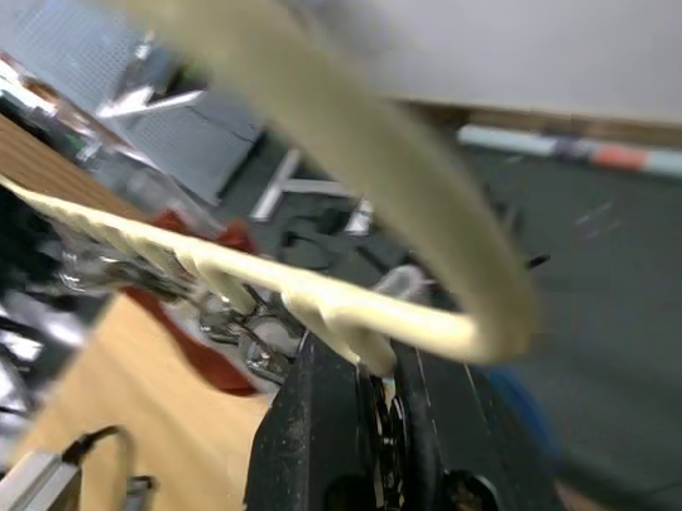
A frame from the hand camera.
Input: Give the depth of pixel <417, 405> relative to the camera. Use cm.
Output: About 6.7cm
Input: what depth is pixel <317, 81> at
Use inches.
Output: About 2.1in
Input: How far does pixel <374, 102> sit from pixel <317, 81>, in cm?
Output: About 0.6cm
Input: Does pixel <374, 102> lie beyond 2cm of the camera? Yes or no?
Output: Yes
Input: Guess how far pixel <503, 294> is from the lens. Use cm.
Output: About 5.9cm
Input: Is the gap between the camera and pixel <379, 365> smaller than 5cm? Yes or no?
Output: No
